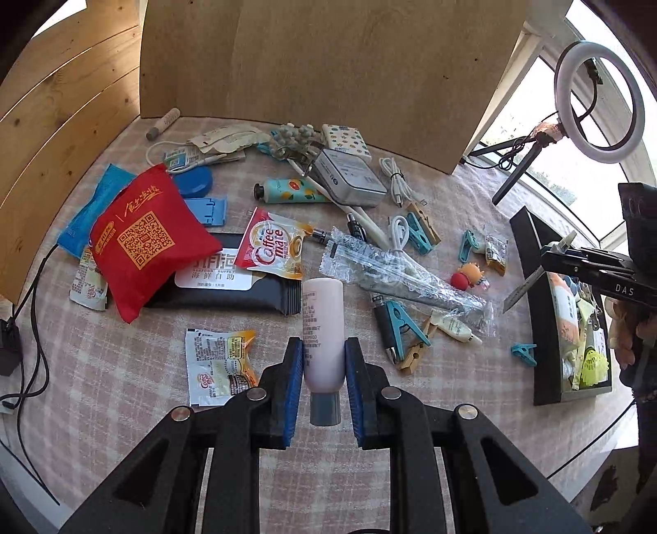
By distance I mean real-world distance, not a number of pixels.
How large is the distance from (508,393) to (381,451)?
0.179m

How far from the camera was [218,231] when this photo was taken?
0.743 feet

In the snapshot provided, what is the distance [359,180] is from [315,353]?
19.3cm

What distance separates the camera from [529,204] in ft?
1.417

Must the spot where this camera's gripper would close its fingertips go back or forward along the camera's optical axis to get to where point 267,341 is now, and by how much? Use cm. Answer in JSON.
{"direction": "forward", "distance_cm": 6.5}

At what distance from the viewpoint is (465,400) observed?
0.206m

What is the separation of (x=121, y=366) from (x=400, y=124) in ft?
1.447

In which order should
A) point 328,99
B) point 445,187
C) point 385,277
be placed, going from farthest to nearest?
point 445,187, point 328,99, point 385,277

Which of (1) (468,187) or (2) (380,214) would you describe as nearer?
(2) (380,214)

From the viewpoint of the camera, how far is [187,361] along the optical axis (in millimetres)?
170

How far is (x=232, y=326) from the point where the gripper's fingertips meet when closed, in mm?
96

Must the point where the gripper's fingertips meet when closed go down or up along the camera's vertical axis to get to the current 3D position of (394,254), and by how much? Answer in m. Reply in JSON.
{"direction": "up", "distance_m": 0.057}

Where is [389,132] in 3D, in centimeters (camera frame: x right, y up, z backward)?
(9.6, 21.7, -32.2)

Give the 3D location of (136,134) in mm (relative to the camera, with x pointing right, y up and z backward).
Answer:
(-295, 227, -265)

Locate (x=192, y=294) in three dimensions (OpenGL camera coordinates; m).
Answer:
(-0.107, -0.013, -0.183)

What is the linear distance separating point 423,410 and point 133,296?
0.189m

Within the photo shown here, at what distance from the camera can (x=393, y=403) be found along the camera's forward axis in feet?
0.235

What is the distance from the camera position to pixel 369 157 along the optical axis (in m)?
0.290

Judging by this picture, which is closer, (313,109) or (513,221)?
(313,109)

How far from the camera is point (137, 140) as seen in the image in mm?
260

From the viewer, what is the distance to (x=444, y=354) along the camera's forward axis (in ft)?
0.733

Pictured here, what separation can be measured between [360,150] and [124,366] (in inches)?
13.54

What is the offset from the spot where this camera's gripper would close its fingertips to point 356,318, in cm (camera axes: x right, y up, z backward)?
(2.8, -0.1, -9.0)

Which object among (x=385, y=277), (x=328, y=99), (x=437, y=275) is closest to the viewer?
(x=385, y=277)

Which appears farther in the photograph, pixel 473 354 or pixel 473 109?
pixel 473 109

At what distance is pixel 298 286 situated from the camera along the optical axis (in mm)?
211

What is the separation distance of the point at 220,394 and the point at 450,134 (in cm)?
43.6
